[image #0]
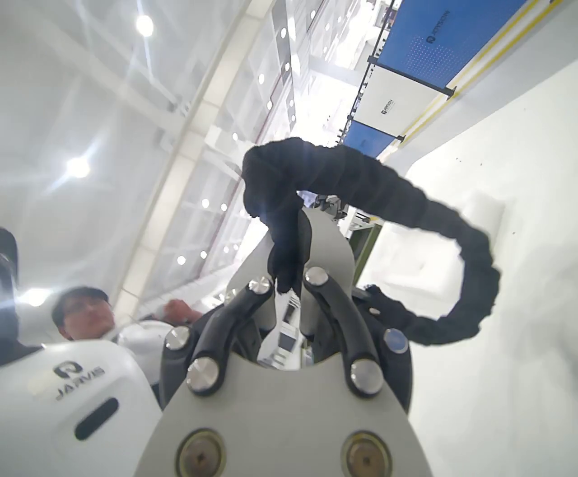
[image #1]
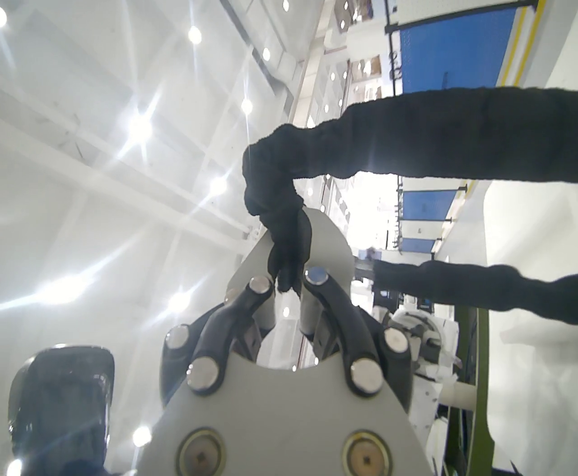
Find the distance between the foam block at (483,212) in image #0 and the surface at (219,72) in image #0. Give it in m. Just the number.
5.938

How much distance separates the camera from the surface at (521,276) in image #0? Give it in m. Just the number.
0.227

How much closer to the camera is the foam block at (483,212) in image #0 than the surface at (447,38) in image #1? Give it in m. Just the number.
1.459

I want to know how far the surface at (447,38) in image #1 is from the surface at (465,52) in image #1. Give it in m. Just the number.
0.224

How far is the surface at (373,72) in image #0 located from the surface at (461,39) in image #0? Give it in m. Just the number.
1.020

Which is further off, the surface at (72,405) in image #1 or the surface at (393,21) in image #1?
surface at (393,21) in image #1

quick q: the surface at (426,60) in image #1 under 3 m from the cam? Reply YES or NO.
YES

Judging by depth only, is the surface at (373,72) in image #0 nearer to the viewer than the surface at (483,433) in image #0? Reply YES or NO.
NO

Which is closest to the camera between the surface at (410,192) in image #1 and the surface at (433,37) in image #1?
surface at (433,37) in image #1

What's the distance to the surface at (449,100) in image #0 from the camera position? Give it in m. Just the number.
2.531

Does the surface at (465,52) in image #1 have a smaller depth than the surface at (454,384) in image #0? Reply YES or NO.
NO

